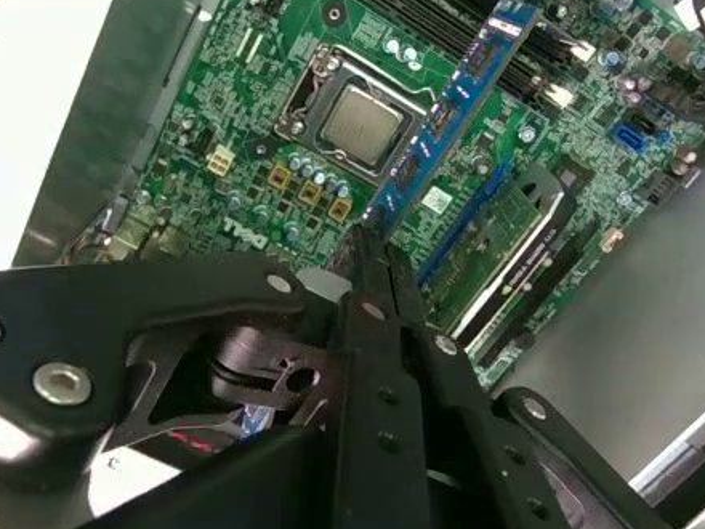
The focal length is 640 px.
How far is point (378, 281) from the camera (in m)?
0.149
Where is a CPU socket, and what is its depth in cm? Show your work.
Pixel: (362, 119)
Endpoints: (328, 158), (378, 68)
Span in the image = √((378 - 328)² + (158 - 68)²) = 103 px
Real span ≈ 5.0 cm
Depth = focal length · real span / span in the image = 640 · 5.0 / 103 = 31.1 cm
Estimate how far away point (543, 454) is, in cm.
11.6
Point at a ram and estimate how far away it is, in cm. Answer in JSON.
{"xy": [457, 93], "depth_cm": 18.1}
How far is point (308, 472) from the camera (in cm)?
8.4
